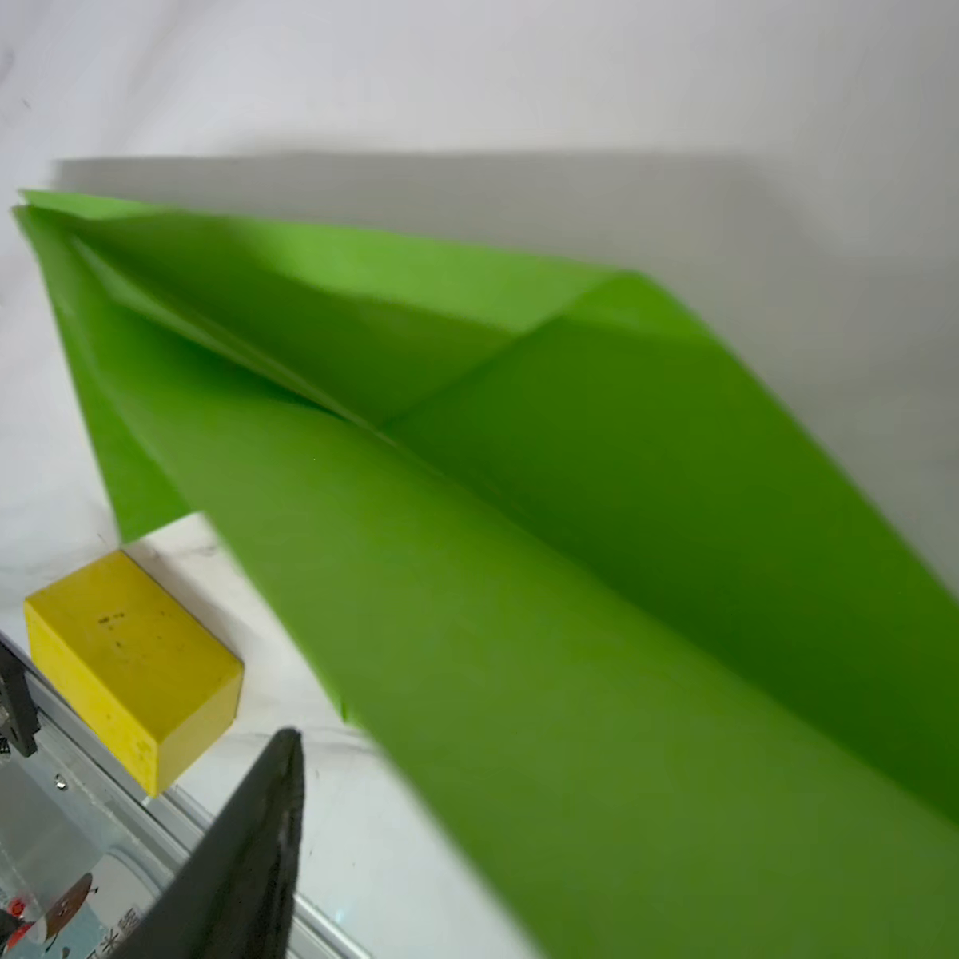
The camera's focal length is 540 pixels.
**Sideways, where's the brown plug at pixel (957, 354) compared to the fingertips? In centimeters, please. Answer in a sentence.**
I don't see a brown plug.

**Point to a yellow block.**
(132, 657)

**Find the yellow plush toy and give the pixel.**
I don't see a yellow plush toy.

